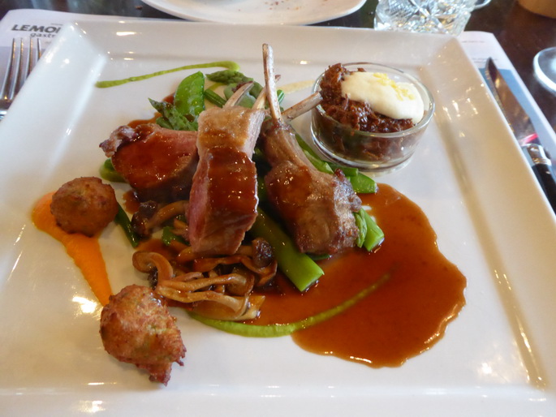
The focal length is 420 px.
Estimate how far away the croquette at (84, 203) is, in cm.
21.4
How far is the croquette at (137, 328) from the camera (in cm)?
17.7
